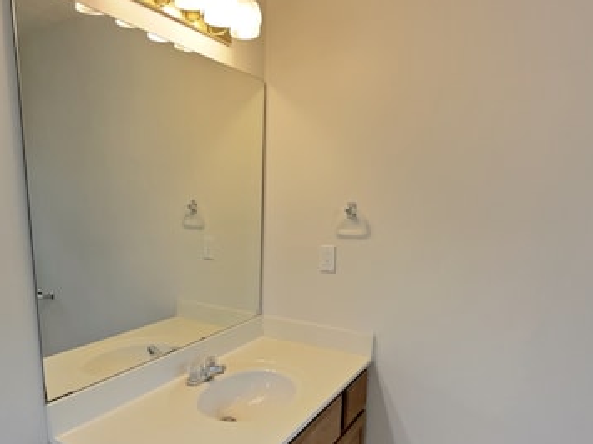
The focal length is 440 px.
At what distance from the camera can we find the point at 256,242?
2.03m

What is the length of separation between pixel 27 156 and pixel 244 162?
103 centimetres

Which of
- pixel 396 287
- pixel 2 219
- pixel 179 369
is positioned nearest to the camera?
pixel 2 219

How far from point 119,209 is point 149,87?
0.43 metres

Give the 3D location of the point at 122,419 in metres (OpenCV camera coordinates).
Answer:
(-0.52, 0.60, 1.18)

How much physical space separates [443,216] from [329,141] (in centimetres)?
54

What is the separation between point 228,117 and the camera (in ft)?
6.15

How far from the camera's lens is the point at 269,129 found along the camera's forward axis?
2.03 meters

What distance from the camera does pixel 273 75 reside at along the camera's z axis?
202 centimetres

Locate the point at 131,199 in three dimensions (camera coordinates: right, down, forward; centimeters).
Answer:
(-58, -7, 148)

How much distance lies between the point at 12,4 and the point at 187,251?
98 cm

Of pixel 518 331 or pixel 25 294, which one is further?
pixel 518 331

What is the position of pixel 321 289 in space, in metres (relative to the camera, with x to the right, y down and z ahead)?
(0.10, 0.31, 1.95)

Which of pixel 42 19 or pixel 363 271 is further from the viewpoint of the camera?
pixel 363 271

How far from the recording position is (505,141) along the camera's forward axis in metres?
1.64

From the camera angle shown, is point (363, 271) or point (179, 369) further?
point (363, 271)

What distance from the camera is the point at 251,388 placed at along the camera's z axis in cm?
165

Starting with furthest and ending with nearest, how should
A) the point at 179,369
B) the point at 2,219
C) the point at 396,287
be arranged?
the point at 396,287 > the point at 179,369 > the point at 2,219

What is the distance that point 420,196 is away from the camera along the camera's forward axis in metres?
1.76

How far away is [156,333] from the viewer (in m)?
1.53

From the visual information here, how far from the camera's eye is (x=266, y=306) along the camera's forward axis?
6.79 ft

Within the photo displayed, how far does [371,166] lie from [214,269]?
2.51 ft

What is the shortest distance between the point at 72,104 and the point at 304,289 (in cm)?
120
